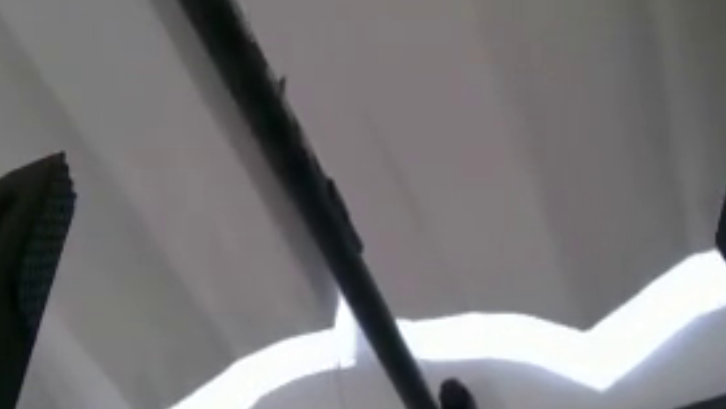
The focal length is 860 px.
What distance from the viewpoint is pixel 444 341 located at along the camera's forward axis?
1.03 metres

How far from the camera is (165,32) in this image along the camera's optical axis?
33.28 inches

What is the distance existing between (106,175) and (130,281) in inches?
5.98

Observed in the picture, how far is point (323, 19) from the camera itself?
85.7 cm

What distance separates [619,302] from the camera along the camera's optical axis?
98.3 cm

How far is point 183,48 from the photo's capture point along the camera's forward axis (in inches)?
33.48

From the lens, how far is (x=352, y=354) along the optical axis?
1049 mm

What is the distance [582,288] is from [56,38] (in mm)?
645

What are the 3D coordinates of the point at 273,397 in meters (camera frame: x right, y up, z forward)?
(-0.111, -0.238, 1.042)

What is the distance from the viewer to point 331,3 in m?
0.85

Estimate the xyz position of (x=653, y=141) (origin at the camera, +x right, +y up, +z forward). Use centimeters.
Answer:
(32.5, 7.0, 96.8)

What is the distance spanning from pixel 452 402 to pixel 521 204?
23.9 cm

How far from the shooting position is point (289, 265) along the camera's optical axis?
1.04 m

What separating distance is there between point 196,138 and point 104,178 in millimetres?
113

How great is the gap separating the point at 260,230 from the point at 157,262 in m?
0.13

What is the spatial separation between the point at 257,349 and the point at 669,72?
59.2 cm

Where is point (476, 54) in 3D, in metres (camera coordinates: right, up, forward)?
(0.116, 0.154, 0.886)

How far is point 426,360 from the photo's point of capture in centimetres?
101.9
